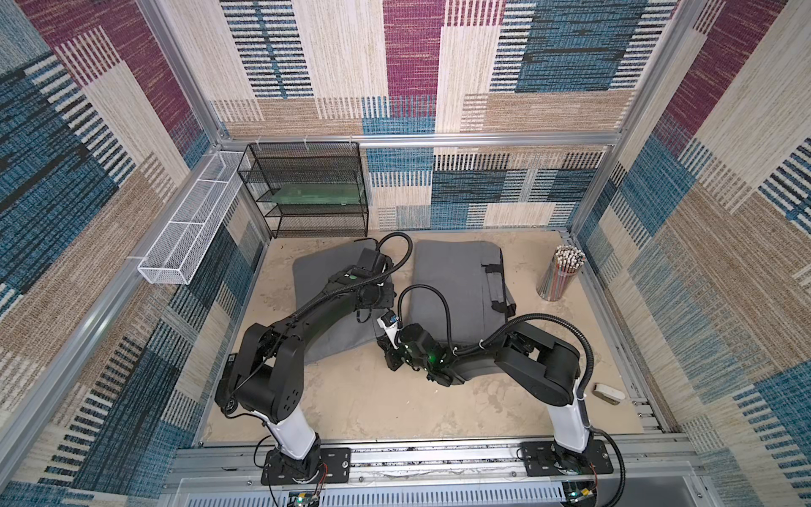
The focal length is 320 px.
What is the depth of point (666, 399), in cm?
84.9
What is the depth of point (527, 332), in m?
0.552
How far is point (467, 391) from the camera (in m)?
0.862
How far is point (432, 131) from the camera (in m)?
0.965
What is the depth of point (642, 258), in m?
0.915
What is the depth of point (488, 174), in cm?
108.9
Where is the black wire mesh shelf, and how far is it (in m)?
(303, 189), 0.996 m
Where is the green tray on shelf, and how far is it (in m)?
(319, 194), 0.951 m
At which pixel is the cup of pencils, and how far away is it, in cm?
(567, 260), 90.0 cm
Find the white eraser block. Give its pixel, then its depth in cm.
(611, 395), 81.7 cm
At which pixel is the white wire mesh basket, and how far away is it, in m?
(172, 257), 0.713 m
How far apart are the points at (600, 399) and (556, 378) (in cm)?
46.3
